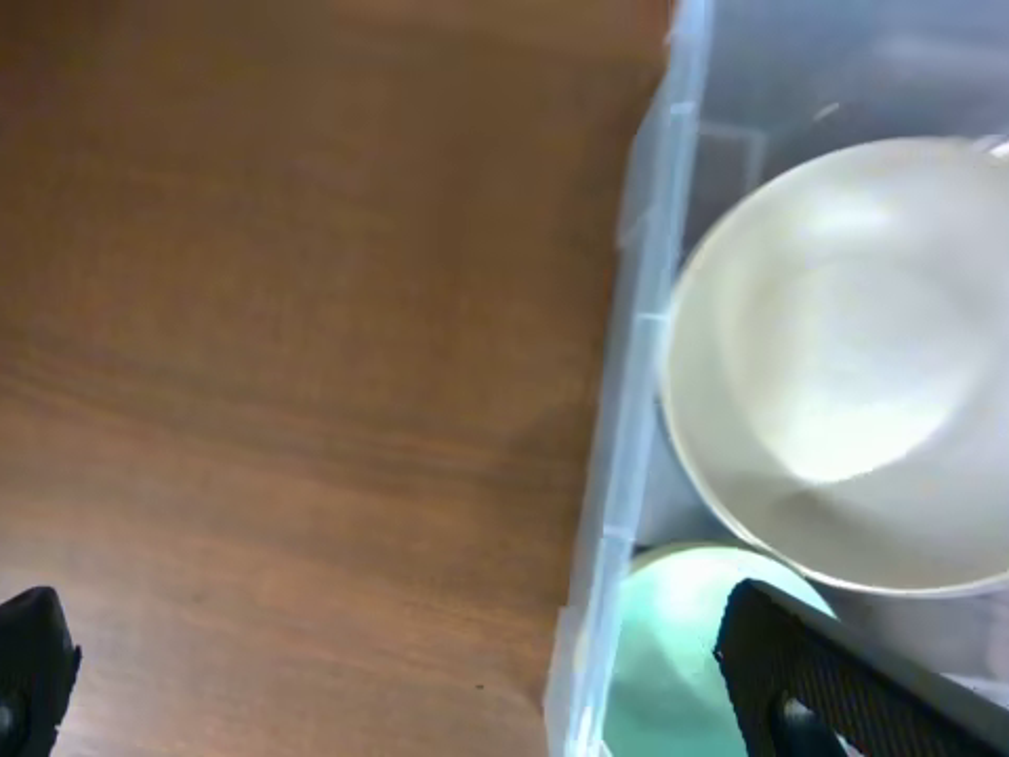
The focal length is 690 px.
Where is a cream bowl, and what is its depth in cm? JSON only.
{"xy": [875, 379], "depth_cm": 35.0}
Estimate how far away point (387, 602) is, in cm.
38.4
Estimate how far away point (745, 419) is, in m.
0.359
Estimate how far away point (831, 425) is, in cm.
35.4
